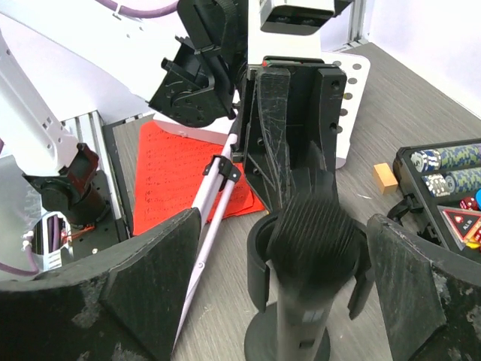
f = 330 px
1. In a mirror-image copy of the picture, is the black clip @ 229,172 farther right than the small tan block @ 385,178?
yes
2. Someone told to hand over the right one of the small tan block @ 385,178 and the black clip @ 229,172, as seen in this photo, gives the small tan block @ 385,178. Was that wrong?
no
